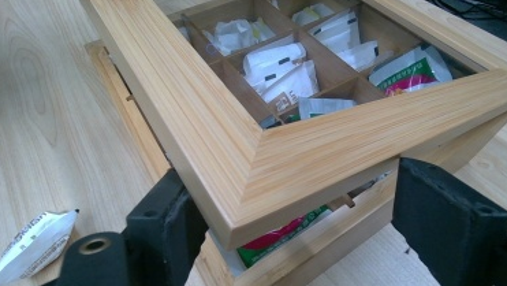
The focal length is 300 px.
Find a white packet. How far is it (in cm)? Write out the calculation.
Location: (36, 248)
Edges: (17, 234), (47, 264)
Size in the image = sqrt((47 - 17)**2 + (264 - 234)**2) = 42 px
Actual size ~ 2.7 cm
Distance from the camera = focal length * actual size / size in the image = 300 * 2.7 / 42 = 19.3 cm
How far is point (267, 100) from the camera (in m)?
0.214
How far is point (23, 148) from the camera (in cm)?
26.5
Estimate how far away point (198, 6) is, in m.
0.258
